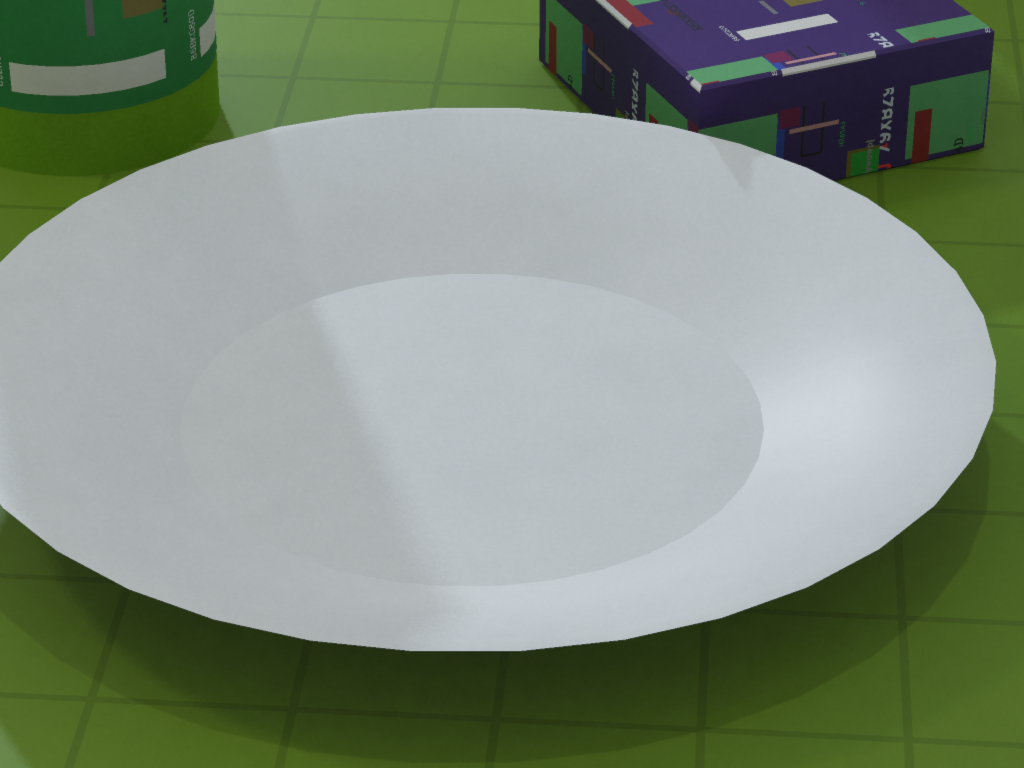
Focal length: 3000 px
From the look of it, the plate at (480, 379) is 571 mm from the camera.
From the look of it, the box at (784, 74) is 627 mm from the camera.
From the look of it, the point at (978, 44) is 645 mm from the camera.
